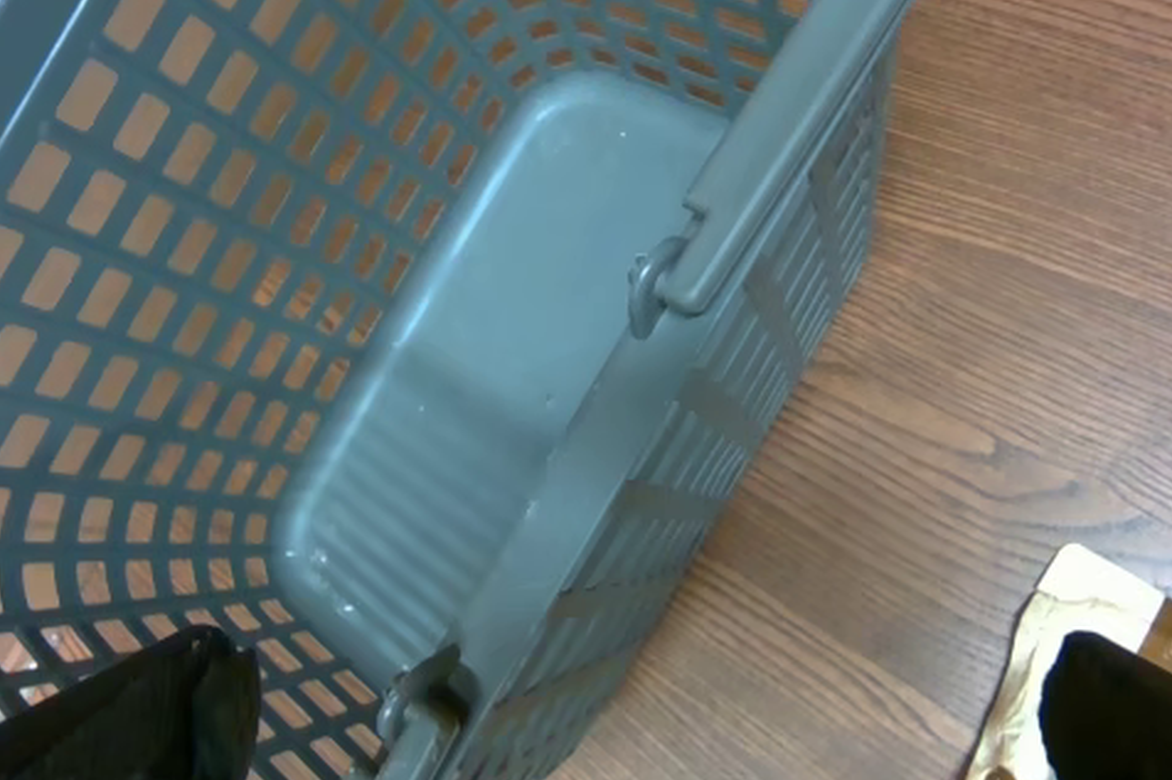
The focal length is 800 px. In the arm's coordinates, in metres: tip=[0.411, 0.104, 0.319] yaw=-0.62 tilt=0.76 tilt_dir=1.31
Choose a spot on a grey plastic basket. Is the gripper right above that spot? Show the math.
Grey plastic basket: at (360, 234)
Going straight down, the gripper lands at: (830, 610)
Error right in the picture ≈ -0.232 m
Error up in the picture ≈ 0.196 m
Picture right, in the arm's axes = (cos(yaw), sin(yaw)) = (cos(-0.62), sin(-0.62)) = (0.814, -0.581)
Picture up, in the arm's axes = (-sin(yaw), cos(yaw)) = (0.581, 0.814)
Move = error right * picture right + error up * picture up = -0.232 * (0.814, -0.581) + 0.196 * (0.581, 0.814) = (-0.075, 0.294) m
Target = tip + move = (0.411, 0.104) + (-0.075, 0.294) = (0.336, 0.398) m
Distance to move = sqrt((-0.075)^2 + 0.294^2) = 0.303 m
Lined up (within 0.02 m)? 0.303 >= 0.02, so no
